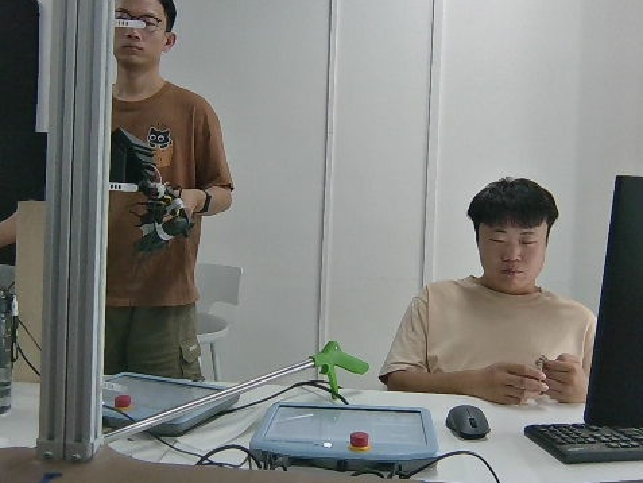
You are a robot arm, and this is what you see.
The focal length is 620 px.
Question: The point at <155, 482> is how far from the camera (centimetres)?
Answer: Approximately 67.2 cm

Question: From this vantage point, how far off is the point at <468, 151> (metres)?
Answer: Approximately 2.567 m

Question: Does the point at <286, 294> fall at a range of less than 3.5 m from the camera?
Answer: Yes

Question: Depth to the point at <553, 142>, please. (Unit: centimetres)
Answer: Approximately 254.0 cm

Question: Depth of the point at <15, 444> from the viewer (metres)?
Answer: Approximately 1.025 m

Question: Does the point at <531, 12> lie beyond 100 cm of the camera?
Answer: Yes

